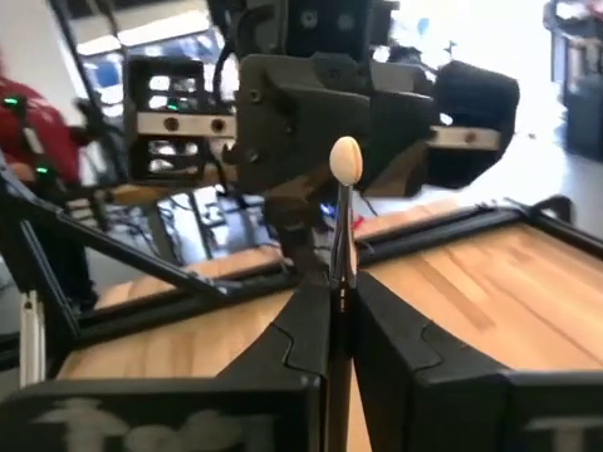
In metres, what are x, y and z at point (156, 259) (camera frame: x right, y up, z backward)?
(-0.204, -0.047, -0.580)

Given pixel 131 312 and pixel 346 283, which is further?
pixel 131 312

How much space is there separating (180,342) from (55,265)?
0.671 ft

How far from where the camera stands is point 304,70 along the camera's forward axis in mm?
167

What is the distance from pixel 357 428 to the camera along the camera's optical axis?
1.212 ft

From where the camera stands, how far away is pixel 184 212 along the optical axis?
9.645 ft

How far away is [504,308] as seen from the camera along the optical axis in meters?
0.48

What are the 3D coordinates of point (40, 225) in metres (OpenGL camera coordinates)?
(-0.334, 0.001, -0.527)

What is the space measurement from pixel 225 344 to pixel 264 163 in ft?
1.34

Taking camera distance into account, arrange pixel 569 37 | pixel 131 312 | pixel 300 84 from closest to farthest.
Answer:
pixel 300 84 → pixel 131 312 → pixel 569 37

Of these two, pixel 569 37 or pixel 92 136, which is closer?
pixel 92 136

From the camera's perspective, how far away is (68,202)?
1612 millimetres

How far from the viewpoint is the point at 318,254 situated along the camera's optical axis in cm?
61.8

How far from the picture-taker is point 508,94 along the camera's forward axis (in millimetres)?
195

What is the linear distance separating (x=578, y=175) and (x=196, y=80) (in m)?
3.25

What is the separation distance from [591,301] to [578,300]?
0.01 meters

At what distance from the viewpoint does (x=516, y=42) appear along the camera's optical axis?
3850mm

